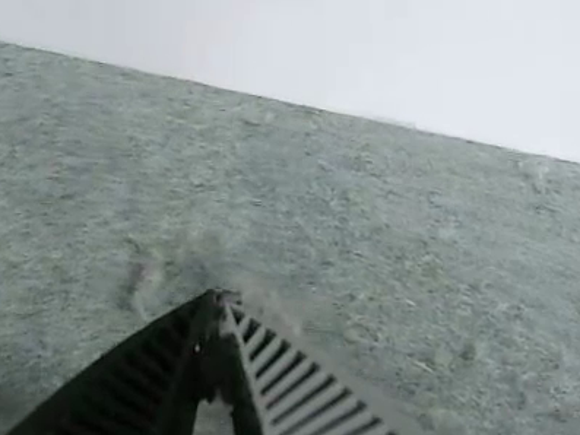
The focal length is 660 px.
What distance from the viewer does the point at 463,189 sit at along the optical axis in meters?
0.40

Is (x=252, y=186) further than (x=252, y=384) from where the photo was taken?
Yes

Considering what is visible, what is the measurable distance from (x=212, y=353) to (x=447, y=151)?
0.35 meters

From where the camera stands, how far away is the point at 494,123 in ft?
1.47

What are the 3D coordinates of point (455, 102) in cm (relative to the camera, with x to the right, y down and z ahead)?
(10.9, -7.6, 44.1)

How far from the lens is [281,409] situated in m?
0.10

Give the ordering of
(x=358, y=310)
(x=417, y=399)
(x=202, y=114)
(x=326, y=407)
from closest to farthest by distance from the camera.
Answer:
(x=326, y=407)
(x=417, y=399)
(x=358, y=310)
(x=202, y=114)

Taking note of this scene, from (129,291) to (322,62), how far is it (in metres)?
0.23

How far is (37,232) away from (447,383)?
0.19m

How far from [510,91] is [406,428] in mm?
382

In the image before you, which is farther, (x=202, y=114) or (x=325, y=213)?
(x=202, y=114)

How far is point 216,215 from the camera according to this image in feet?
1.09

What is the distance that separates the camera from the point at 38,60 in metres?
0.43

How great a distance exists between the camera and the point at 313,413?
0.09m

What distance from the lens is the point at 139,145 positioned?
0.37 m

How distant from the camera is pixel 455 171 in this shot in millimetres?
413

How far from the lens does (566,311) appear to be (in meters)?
0.32

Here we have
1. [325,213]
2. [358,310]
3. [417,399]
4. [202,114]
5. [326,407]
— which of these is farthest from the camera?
[202,114]

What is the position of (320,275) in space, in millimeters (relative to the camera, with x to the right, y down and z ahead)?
(14, 27, 310)

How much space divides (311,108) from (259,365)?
1.174 feet

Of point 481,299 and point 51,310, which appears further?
point 481,299

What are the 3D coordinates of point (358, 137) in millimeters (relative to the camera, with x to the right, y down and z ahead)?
(44, -52, 428)
